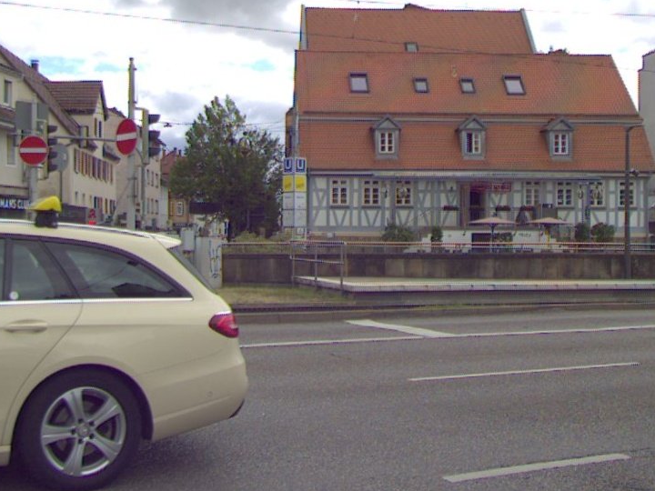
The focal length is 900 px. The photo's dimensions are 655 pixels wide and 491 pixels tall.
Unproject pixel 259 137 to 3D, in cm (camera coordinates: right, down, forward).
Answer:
(-458, -699, 6007)

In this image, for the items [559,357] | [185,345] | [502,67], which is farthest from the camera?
[502,67]

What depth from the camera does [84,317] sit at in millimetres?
4940

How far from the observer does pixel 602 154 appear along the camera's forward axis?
4689cm

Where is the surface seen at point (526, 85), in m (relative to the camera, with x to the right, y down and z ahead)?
(10.97, -8.53, 49.58)

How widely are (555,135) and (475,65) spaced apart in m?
6.65

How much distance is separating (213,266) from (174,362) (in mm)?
788

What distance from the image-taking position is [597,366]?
945cm

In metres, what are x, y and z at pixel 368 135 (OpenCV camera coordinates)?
(2.14, -5.54, 46.42)

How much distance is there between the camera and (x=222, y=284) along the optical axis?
18.3 feet

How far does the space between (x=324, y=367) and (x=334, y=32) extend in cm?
5910

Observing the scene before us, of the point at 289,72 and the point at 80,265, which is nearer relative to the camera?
the point at 80,265

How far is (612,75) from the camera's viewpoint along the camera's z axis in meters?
50.7

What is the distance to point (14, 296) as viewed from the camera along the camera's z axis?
4.80 m

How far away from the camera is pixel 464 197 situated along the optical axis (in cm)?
4508

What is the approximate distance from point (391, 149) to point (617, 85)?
14.1 m

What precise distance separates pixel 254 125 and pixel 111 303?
182 ft

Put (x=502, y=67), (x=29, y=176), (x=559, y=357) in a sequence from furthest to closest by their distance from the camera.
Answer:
(x=29, y=176) → (x=502, y=67) → (x=559, y=357)

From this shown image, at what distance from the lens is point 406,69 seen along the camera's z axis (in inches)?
1965

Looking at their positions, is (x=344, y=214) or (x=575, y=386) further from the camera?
(x=344, y=214)

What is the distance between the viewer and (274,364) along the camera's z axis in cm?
550

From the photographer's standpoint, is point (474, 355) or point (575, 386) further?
point (474, 355)

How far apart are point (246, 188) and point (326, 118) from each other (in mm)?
11507
